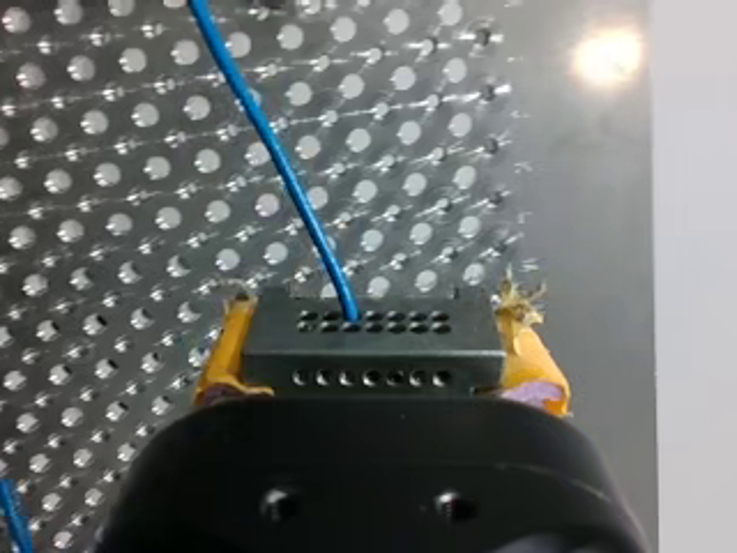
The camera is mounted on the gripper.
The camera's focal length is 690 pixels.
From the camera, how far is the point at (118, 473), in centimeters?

Approximately 31cm.

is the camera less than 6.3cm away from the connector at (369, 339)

Nope.

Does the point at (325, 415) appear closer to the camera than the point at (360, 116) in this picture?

Yep.

